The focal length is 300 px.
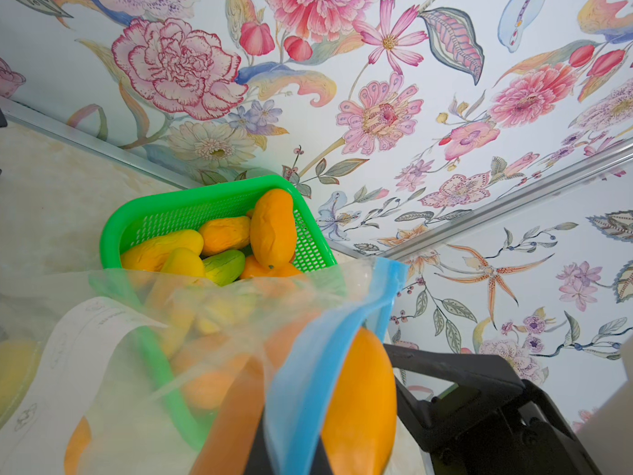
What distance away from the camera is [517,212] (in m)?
0.818

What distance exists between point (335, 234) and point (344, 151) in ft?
0.987

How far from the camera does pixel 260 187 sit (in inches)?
19.33

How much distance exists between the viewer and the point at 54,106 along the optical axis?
0.364 meters

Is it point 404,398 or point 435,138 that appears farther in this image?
point 435,138

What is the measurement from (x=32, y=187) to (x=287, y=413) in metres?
0.407

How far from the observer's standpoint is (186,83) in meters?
0.378

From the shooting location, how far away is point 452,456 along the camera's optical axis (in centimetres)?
17.5

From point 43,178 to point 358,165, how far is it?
486mm

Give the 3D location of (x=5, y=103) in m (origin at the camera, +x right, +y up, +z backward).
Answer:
(-0.382, 0.153, -0.333)

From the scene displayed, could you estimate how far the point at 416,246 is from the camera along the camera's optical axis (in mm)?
940

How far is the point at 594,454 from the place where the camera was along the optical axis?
0.141 metres

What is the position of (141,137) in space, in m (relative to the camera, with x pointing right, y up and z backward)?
(-0.265, 0.142, -0.434)

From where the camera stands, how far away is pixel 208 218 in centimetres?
44.4

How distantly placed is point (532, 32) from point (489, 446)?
1.612ft

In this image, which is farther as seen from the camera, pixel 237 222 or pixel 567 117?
pixel 567 117

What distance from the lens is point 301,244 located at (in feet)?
1.894

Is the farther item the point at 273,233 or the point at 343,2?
the point at 273,233

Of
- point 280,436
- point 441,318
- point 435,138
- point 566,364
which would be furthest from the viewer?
point 441,318

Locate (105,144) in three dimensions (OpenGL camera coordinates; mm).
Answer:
(-310, 129, -417)

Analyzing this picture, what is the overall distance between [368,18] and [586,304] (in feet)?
2.326

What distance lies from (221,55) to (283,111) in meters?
0.118

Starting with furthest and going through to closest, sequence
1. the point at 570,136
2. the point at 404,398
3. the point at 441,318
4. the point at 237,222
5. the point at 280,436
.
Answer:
the point at 441,318
the point at 570,136
the point at 237,222
the point at 404,398
the point at 280,436
